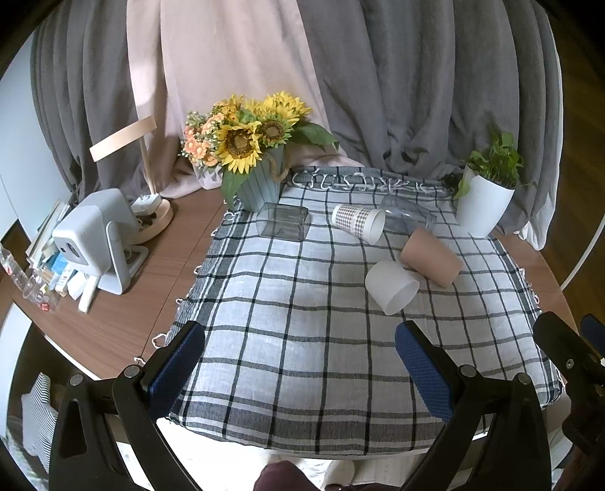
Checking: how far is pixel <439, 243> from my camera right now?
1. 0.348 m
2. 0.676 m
1.
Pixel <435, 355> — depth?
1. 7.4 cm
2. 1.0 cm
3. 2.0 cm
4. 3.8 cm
1.
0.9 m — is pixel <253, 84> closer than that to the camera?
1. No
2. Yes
2.
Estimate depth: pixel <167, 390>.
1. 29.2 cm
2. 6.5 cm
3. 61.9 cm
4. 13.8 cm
2.
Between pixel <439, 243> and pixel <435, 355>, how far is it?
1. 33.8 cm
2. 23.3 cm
1.
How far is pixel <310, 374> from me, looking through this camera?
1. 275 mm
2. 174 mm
1.
